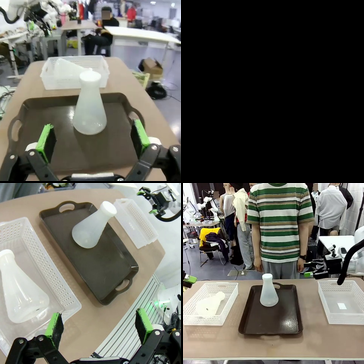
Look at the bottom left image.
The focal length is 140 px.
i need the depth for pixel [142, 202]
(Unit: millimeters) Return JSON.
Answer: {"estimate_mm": 1295}
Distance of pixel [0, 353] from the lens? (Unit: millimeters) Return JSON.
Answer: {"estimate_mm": 238}
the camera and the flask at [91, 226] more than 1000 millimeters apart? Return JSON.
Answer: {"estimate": false}
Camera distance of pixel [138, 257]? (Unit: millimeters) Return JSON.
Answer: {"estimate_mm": 657}
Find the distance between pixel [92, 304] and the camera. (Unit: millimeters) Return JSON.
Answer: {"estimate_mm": 427}
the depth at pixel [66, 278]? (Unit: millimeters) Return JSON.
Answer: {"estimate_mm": 415}
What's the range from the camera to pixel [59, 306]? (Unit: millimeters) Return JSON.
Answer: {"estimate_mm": 369}
